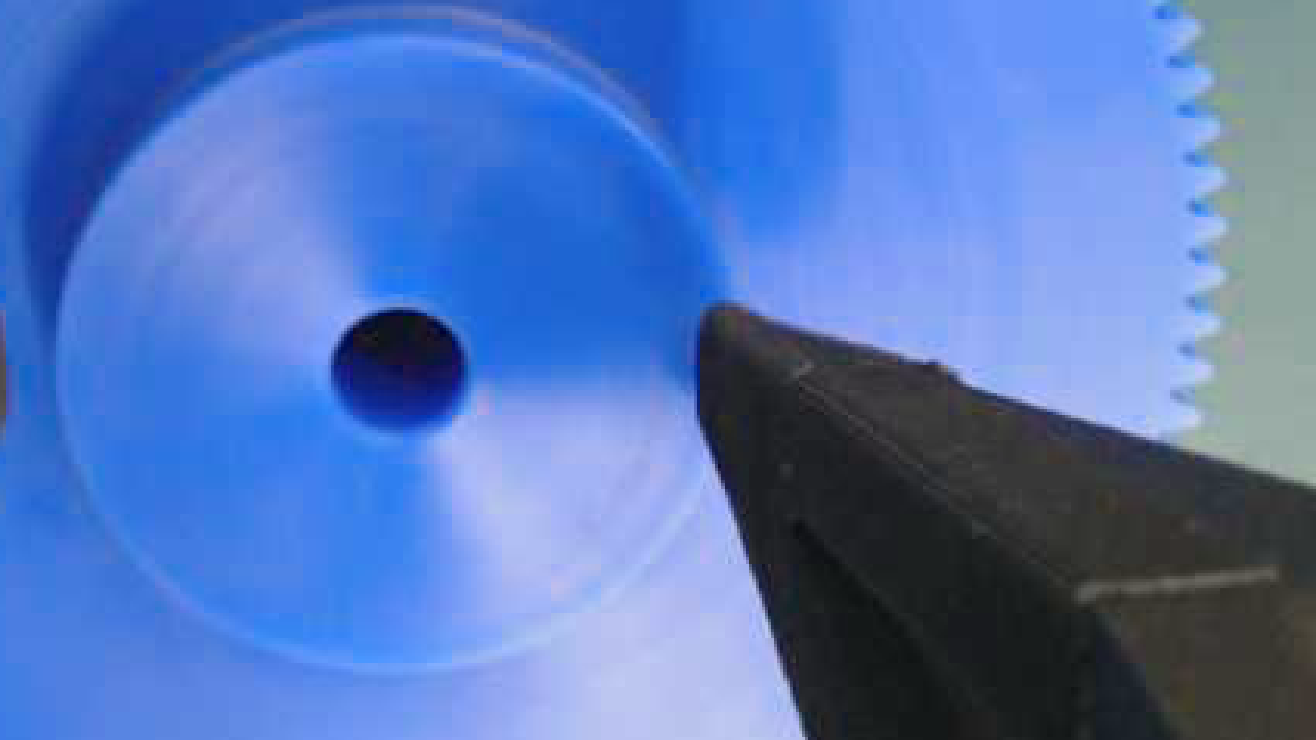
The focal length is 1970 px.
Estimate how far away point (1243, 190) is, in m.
0.194
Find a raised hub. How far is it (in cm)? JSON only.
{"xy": [391, 348], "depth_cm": 18.5}
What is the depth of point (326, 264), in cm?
17.5
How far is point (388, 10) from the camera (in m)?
0.175
